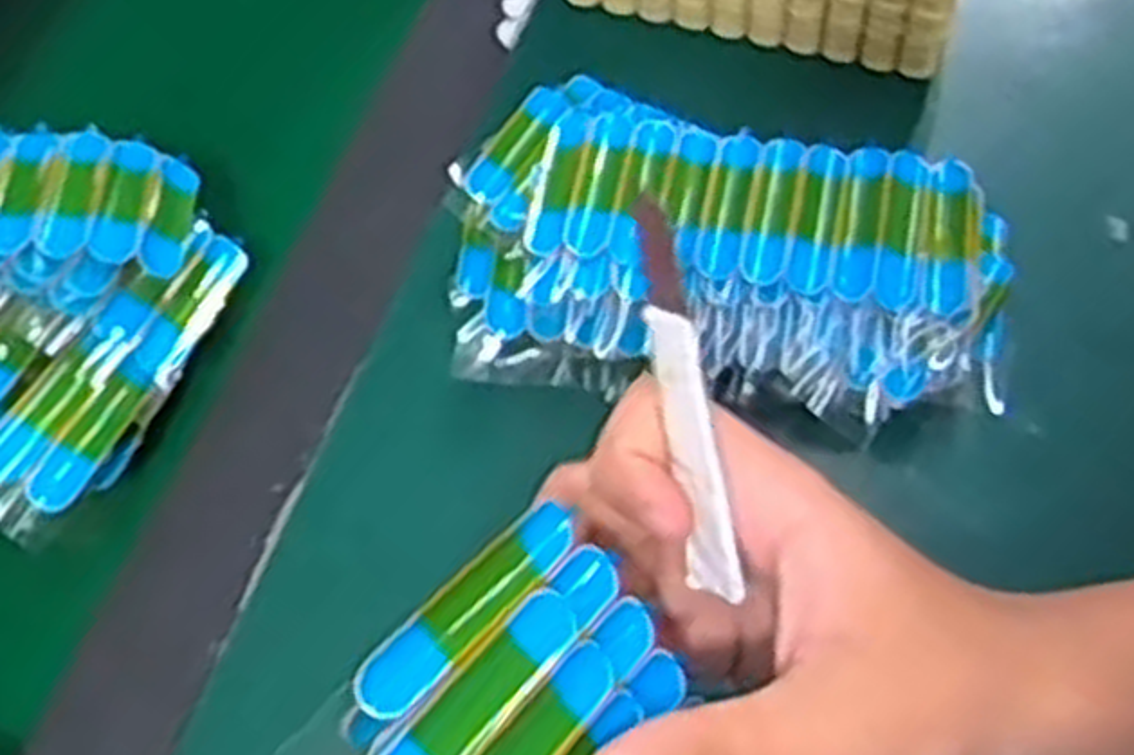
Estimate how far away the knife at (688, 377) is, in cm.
32.1
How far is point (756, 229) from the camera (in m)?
0.470
